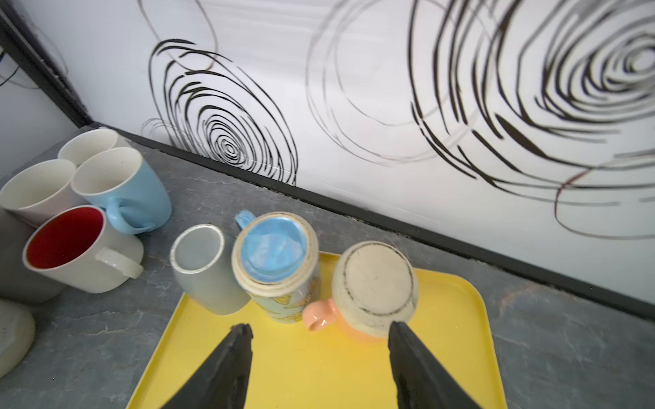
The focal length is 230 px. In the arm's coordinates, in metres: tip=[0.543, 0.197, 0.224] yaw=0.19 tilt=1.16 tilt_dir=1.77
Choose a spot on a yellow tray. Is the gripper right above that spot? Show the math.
Yellow tray: at (319, 372)
Where the gripper would land: (321, 378)
Offset right in the image: about -0.002 m
Offset up in the image: about 0.005 m
Image right, in the arm's axes = (cos(yaw), sin(yaw)) = (cos(0.19), sin(0.19)) = (0.982, 0.189)
Image up, in the arm's axes = (-sin(yaw), cos(yaw)) = (-0.189, 0.982)
Move = offset right * image right + offset up * image up = -0.002 * (0.982, 0.189) + 0.005 * (-0.189, 0.982) = (-0.003, 0.005) m
Goal = tip + move = (0.543, 0.197) + (-0.003, 0.005) = (0.540, 0.202) m
Distance to move = sqrt((-0.003)^2 + 0.005^2) = 0.006 m
Lined up (within 0.02 m)? 0.006 < 0.02, so yes
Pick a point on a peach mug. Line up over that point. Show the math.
Peach mug: at (376, 287)
Where the gripper would land: (321, 378)
Offset right in the image: about 0.053 m
Offset up in the image: about 0.060 m
Image right, in the arm's axes = (cos(yaw), sin(yaw)) = (cos(0.19), sin(0.19)) = (0.982, 0.189)
Image up, in the arm's axes = (-sin(yaw), cos(yaw)) = (-0.189, 0.982)
Move = offset right * image right + offset up * image up = 0.053 * (0.982, 0.189) + 0.060 * (-0.189, 0.982) = (0.041, 0.069) m
Goal = tip + move = (0.543, 0.197) + (0.041, 0.069) = (0.584, 0.266) m
Distance to move = sqrt(0.041^2 + 0.069^2) = 0.080 m
Lined up before moving (within 0.02 m)? 0.080 >= 0.02, so no
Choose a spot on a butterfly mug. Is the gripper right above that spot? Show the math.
Butterfly mug: at (275, 247)
Where the gripper would land: (321, 378)
Offset right in the image: about -0.042 m
Offset up in the image: about 0.088 m
Image right, in the arm's axes = (cos(yaw), sin(yaw)) = (cos(0.19), sin(0.19)) = (0.982, 0.189)
Image up, in the arm's axes = (-sin(yaw), cos(yaw)) = (-0.189, 0.982)
Move = offset right * image right + offset up * image up = -0.042 * (0.982, 0.189) + 0.088 * (-0.189, 0.982) = (-0.058, 0.078) m
Goal = tip + move = (0.543, 0.197) + (-0.058, 0.078) = (0.485, 0.275) m
Distance to move = sqrt((-0.058)^2 + 0.078^2) = 0.097 m
Lined up (within 0.02 m)? 0.097 >= 0.02, so no
